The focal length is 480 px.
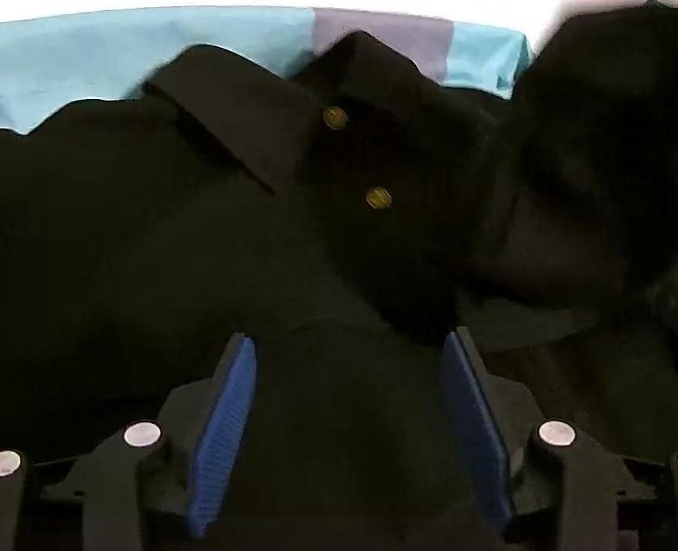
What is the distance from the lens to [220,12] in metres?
0.311

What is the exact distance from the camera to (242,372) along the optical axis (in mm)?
107

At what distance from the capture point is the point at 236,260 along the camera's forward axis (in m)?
0.216

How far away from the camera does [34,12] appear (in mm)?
239

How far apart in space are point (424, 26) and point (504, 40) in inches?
5.18

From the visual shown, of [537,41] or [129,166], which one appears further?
[537,41]

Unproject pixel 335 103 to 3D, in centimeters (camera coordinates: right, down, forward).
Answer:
(-0.2, -10.4, 28.4)

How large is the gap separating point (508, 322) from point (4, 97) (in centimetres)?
33.1

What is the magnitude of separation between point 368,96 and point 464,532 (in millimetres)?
244

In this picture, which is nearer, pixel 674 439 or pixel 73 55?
pixel 674 439

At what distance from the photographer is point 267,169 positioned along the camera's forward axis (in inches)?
9.84

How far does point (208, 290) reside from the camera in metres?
0.203

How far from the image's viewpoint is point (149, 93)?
0.830ft

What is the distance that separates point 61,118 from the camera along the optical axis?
0.226 metres

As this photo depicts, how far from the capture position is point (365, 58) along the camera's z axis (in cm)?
30.0

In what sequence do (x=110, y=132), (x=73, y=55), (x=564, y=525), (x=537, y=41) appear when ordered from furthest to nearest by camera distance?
(x=537, y=41), (x=73, y=55), (x=110, y=132), (x=564, y=525)

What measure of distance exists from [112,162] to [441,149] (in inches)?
7.69

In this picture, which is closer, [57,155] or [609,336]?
[57,155]

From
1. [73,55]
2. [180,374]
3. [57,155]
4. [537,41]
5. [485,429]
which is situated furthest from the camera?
[537,41]

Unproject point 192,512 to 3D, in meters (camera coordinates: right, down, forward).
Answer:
(-0.023, 0.038, 0.068)

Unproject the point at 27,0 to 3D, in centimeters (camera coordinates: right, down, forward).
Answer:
(-20.5, -17.1, 23.0)

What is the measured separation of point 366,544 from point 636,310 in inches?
8.75

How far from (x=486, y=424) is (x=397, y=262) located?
0.527 feet
